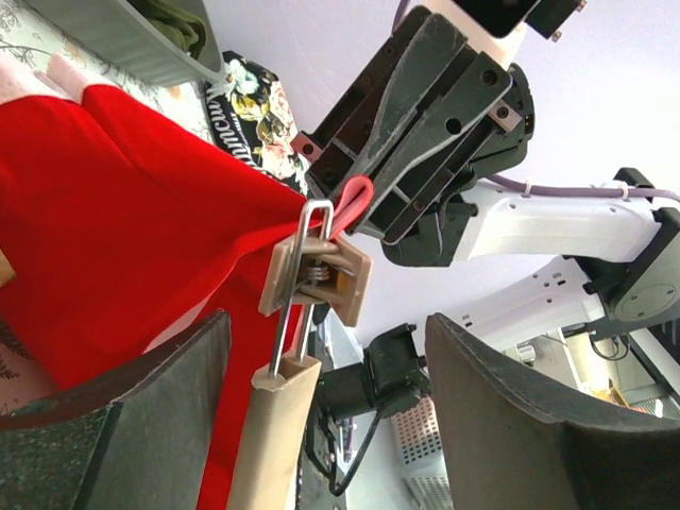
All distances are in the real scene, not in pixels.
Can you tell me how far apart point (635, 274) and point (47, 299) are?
45.6 cm

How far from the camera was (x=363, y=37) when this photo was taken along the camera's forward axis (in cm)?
65.2

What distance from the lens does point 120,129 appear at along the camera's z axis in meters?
0.177

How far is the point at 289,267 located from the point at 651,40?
2.525 ft

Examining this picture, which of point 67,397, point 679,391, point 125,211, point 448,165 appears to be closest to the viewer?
point 67,397

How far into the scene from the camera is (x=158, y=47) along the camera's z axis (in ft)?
1.179

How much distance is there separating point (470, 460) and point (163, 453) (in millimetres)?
65

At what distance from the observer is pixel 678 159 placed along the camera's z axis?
76.2 cm

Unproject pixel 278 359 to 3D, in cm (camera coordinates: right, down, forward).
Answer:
(-1.9, 3.2, 13.9)

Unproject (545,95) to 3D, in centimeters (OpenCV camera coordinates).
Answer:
(31.2, -24.3, 69.5)

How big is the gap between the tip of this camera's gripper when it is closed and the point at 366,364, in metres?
0.435

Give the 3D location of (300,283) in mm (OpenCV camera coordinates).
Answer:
(-12, 9, 142)

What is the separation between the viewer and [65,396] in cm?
8.0

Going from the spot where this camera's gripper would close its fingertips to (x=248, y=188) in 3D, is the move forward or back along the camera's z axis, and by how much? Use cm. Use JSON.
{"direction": "forward", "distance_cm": 2.9}

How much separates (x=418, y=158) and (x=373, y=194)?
45 millimetres

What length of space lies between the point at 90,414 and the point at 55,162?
13.6 centimetres

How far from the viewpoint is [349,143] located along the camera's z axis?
23.1 cm

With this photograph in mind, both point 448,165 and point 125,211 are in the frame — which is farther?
point 448,165

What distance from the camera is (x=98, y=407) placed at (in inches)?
2.82

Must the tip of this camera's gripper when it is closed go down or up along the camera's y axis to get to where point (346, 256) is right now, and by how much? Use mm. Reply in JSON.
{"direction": "up", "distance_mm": 20}

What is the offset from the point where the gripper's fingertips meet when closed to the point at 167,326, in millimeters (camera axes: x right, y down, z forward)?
(-62, 7, 26)

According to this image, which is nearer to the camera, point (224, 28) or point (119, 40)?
point (119, 40)

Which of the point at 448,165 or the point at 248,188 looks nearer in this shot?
the point at 248,188

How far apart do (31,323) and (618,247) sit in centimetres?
43.8

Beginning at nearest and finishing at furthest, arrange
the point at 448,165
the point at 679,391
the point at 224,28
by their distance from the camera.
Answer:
the point at 448,165 < the point at 224,28 < the point at 679,391

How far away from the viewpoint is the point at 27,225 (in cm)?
16.6

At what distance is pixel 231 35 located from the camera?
2.095ft
